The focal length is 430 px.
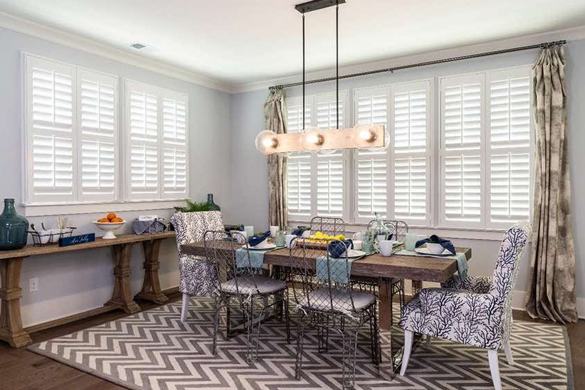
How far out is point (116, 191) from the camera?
15.0ft

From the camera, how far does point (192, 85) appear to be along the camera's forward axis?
556 centimetres

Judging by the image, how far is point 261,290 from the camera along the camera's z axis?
10.9 ft

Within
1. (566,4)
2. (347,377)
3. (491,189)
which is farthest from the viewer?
(491,189)

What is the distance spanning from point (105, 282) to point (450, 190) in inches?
150

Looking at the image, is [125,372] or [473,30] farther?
[473,30]

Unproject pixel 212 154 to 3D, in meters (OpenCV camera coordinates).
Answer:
(-1.10, -0.55, 5.91)

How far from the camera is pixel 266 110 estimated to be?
5743 mm

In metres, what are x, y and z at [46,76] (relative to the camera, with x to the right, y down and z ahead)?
(-2.28, -1.10, 3.96)

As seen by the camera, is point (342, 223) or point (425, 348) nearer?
point (425, 348)

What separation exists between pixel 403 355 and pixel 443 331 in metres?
0.38

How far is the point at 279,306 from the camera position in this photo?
13.6 feet

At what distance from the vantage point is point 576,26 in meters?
3.96

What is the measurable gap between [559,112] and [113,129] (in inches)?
175

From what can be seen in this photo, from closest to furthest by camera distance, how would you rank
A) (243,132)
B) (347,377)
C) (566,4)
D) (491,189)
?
1. (347,377)
2. (566,4)
3. (491,189)
4. (243,132)

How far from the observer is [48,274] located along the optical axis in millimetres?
4004

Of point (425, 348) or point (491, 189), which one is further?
point (491, 189)

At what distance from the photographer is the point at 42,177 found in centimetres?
391

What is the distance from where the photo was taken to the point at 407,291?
502cm

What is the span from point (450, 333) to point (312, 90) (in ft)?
12.0

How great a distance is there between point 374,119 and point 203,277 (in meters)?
2.68

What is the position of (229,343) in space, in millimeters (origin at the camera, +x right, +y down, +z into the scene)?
(-516, 1212, 3502)

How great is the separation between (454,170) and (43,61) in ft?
13.8
